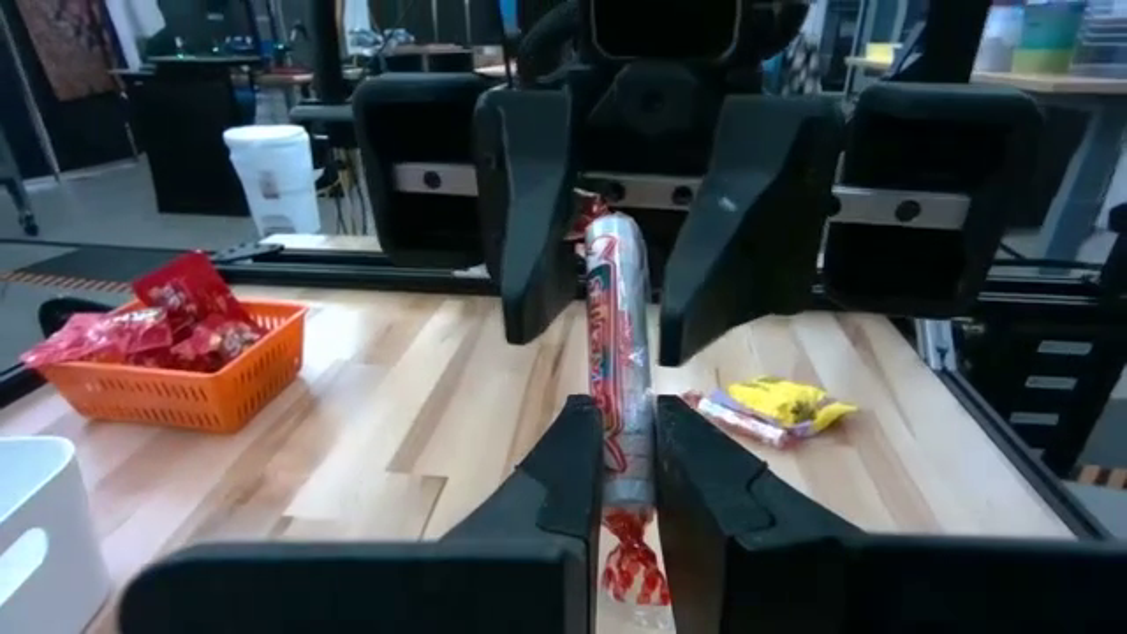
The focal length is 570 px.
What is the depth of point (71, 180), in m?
4.783
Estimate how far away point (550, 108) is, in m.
0.149
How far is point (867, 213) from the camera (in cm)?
15.4
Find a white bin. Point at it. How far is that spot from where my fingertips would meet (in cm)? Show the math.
Where the fingertips would meet: pixel (621, 422), depth ≈ 11.0 cm
White bin: pixel (272, 155), depth ≈ 329.9 cm
Ahead = object depth - fingertip depth = 329.9 - 11.0 = 318.9 cm
Right of the fingertips ≈ -173.5 cm
Down from the fingertips ≈ -98.8 cm
Total distance = sqrt(ahead^2 + right^2 + down^2) = sqrt(318.9^2 + (-173.5)^2 + (-98.8)^2) = 376.2 cm
